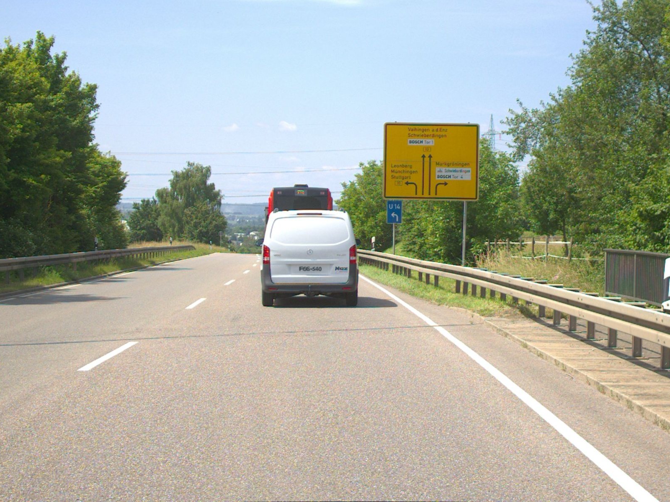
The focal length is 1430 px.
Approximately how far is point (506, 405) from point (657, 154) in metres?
21.0

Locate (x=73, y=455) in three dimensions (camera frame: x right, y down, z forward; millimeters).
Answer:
(-1726, 1346, 9515)

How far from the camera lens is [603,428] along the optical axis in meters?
10.9

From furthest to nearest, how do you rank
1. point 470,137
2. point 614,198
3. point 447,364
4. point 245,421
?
1. point 470,137
2. point 614,198
3. point 447,364
4. point 245,421

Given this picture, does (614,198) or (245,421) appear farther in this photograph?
(614,198)

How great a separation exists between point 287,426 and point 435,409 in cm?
159

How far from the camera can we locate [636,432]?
1069cm

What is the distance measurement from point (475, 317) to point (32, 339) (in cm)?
804

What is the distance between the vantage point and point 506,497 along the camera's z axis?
818 centimetres

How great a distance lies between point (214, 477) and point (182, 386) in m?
5.01

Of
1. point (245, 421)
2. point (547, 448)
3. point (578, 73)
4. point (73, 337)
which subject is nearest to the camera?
point (547, 448)

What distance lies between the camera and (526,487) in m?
8.38

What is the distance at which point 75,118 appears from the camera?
55.8 meters

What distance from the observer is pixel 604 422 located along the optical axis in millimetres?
11290

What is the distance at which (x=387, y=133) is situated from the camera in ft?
184

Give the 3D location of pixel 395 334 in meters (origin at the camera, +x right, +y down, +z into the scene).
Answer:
(0.86, 1.19, 20.61)

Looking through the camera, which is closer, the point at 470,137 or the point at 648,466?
the point at 648,466

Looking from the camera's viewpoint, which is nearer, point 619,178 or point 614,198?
point 619,178

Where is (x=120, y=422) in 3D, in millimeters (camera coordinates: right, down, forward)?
(-1666, 1324, 11163)

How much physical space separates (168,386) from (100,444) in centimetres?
367

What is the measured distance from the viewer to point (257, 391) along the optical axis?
1339cm

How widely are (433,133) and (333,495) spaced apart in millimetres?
48793

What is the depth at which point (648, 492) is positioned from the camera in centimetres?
829
